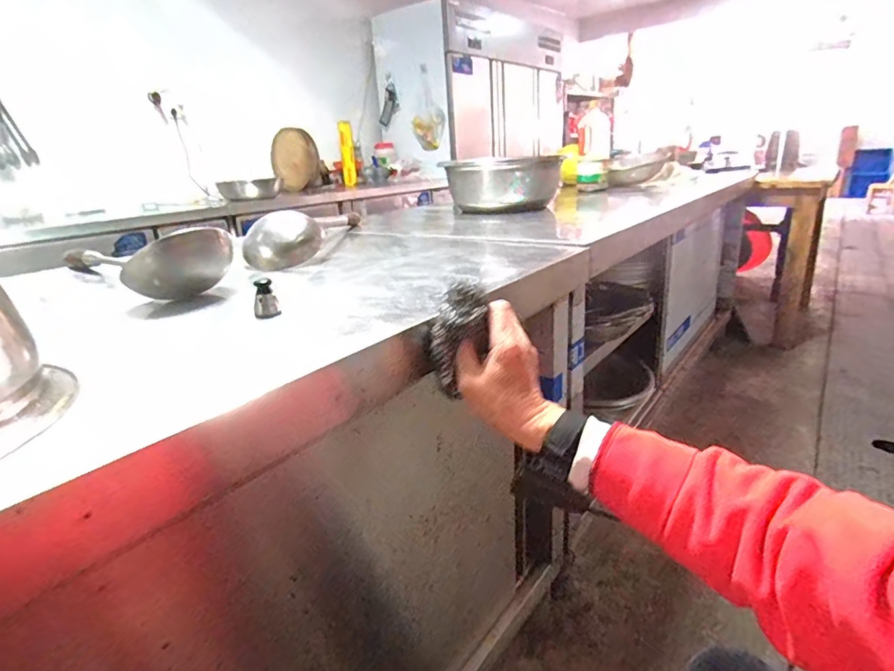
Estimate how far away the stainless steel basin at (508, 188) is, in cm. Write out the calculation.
Opposite edges: (448, 187), (559, 182)
Actual size ≈ 29.9 cm
Apparent size = √((559 - 448)² + (187 - 182)²) = 111 px
Focal length ≈ 500 px
Depth = focal length × actual size / apparent size = 500 × 29.9 / 111 = 134.7 cm
